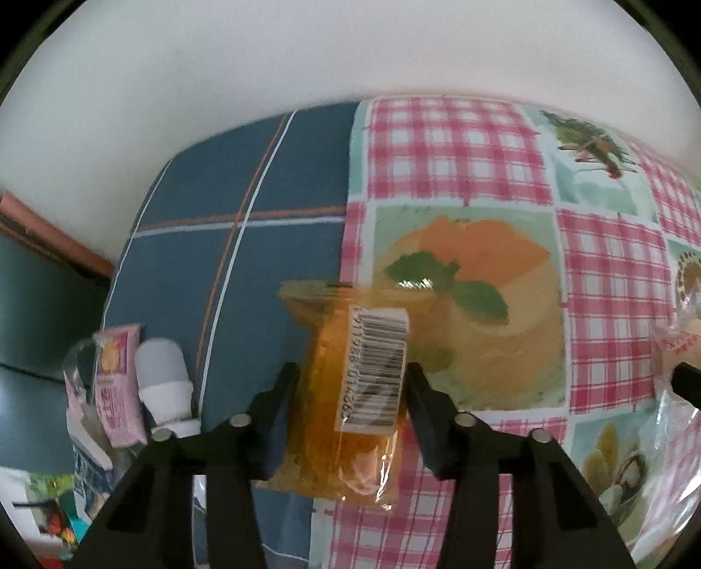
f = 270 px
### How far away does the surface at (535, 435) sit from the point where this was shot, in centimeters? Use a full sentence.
From the lens, the surface at (535, 435) is about 6.2 centimeters away.

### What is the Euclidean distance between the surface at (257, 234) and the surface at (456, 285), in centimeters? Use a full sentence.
The segment joining the surface at (257, 234) and the surface at (456, 285) has a length of 13.5 centimeters.

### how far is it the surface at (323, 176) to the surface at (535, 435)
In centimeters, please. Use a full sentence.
Measured point to point, the surface at (323, 176) and the surface at (535, 435) are 19.5 centimeters apart.

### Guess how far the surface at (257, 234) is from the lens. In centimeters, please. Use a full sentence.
Along the camera's viewing axis, the surface at (257, 234) is 18.0 centimeters out.

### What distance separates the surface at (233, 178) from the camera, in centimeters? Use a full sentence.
In this image, the depth of the surface at (233, 178) is roughly 21.2 centimeters.

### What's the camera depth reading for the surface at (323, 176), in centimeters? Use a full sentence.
The camera sees the surface at (323, 176) at a depth of 18.2 centimeters.

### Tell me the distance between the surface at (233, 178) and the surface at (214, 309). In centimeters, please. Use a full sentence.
Measured point to point, the surface at (233, 178) and the surface at (214, 309) are 12.6 centimeters apart.

